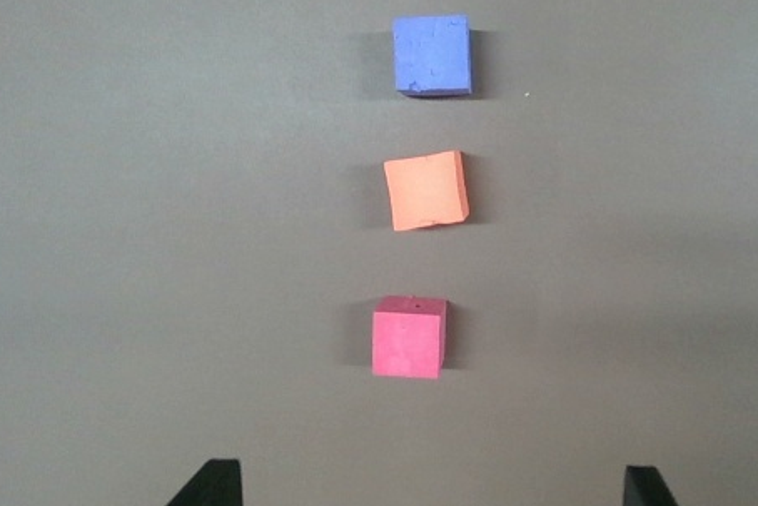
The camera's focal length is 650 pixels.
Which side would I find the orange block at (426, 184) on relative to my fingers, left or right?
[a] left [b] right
[a]
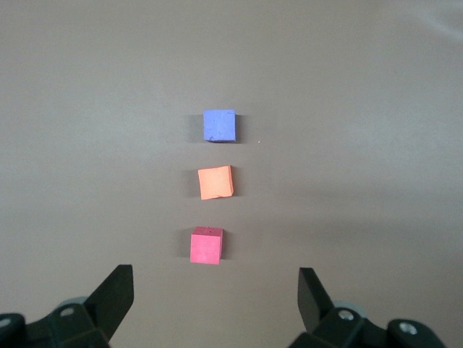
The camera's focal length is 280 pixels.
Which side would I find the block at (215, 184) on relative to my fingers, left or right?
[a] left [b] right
[a]
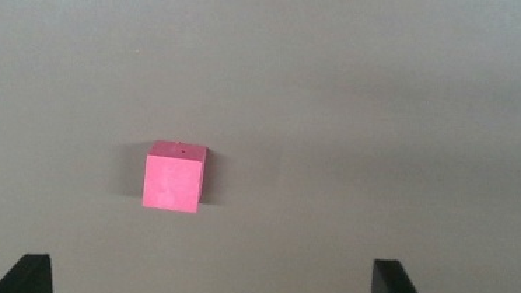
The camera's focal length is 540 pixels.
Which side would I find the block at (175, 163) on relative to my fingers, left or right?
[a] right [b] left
[b]
